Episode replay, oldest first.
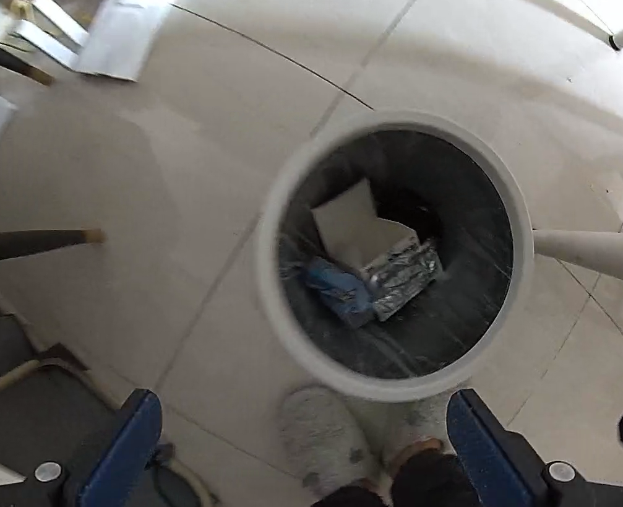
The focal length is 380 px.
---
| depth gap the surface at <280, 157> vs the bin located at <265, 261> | 25 centimetres |
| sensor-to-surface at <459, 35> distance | 55 centimetres |
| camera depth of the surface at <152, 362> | 57 centimetres |
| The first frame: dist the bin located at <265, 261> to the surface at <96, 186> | 41 centimetres |
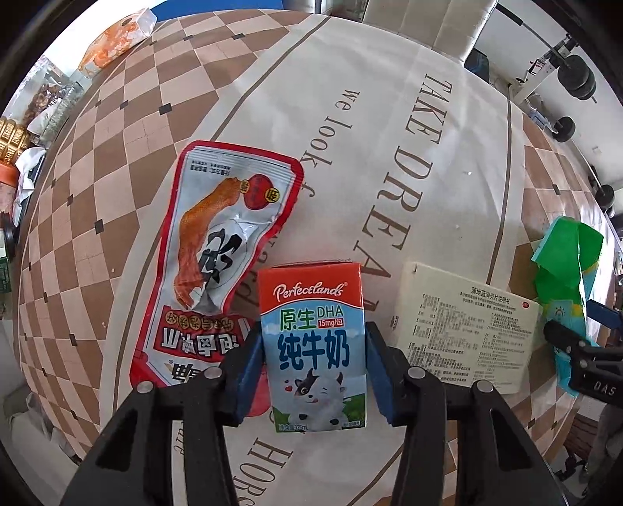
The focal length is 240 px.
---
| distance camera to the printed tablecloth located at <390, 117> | 13 centimetres |
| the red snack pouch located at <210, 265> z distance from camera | 12 centimetres |
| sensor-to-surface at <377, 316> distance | 12 centimetres |
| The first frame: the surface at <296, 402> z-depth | 56 centimetres |
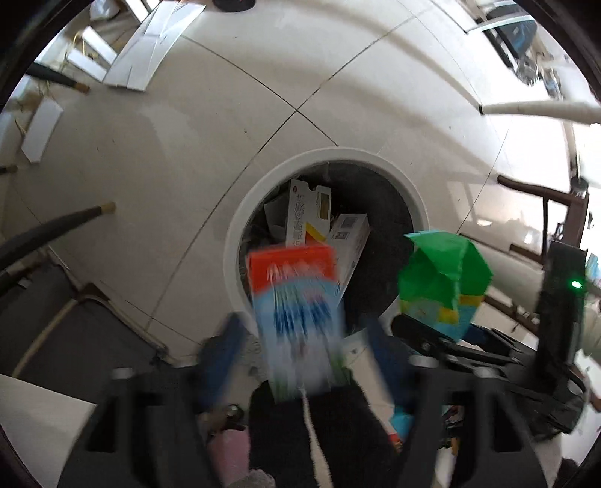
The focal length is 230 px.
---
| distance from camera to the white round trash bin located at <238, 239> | 22 centimetres |
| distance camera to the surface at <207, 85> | 34 centimetres |
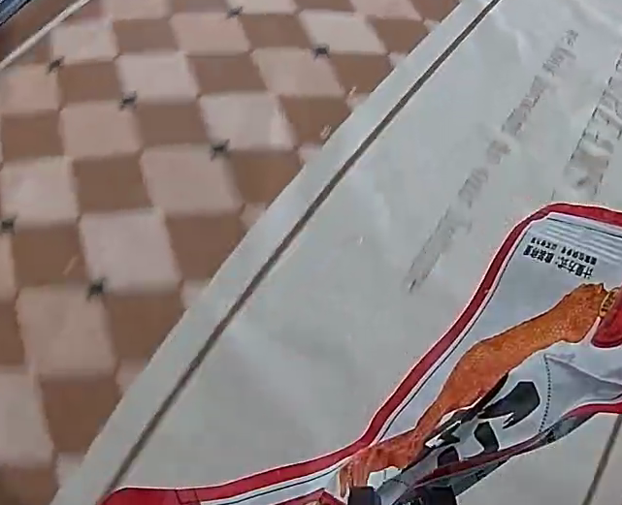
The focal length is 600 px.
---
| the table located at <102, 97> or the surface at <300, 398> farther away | the table located at <102, 97> |
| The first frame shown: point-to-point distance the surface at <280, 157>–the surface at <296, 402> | 38 centimetres |
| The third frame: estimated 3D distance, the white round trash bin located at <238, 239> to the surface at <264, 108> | 33 centimetres |
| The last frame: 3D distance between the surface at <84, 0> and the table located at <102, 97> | 13 centimetres |
